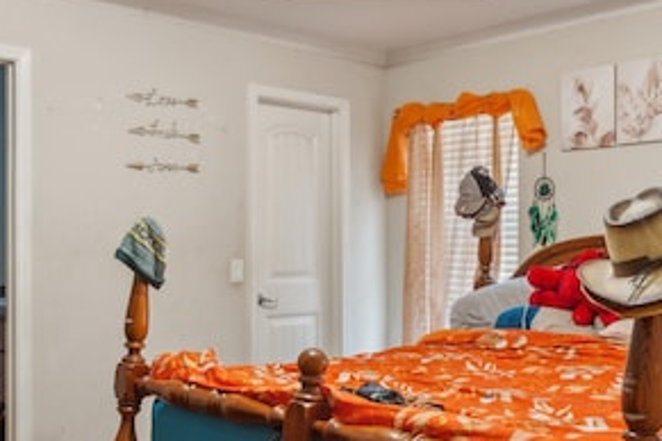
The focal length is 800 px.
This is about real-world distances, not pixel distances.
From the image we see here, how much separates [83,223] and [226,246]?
786 mm

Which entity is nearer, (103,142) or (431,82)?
(103,142)

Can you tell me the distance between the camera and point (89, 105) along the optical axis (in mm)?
3853

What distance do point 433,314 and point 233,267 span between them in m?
1.22

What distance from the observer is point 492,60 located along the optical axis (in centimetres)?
456

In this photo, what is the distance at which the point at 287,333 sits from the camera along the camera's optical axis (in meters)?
4.67

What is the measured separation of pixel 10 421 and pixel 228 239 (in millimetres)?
1383

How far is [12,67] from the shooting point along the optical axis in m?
3.64

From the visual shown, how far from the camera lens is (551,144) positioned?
422cm

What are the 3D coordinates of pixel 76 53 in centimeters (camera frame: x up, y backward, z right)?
(77, -382, -117)

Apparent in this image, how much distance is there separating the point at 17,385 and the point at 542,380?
2302mm

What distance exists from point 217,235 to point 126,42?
1.06 m

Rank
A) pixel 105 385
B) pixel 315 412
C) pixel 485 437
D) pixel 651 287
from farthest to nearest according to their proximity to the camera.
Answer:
1. pixel 105 385
2. pixel 315 412
3. pixel 485 437
4. pixel 651 287

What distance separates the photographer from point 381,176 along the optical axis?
16.7 ft

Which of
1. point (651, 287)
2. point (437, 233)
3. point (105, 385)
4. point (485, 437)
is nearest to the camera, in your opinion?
point (651, 287)

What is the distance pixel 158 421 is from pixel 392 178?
8.39ft

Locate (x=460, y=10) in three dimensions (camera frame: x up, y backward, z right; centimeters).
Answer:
(108, -417, 68)

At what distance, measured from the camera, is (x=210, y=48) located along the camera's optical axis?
169 inches

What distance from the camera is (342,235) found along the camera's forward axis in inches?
191

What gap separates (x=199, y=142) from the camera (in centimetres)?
422

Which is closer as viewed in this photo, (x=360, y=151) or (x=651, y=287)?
(x=651, y=287)

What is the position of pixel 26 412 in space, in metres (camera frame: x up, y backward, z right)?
(-0.86, -3.60, -1.35)
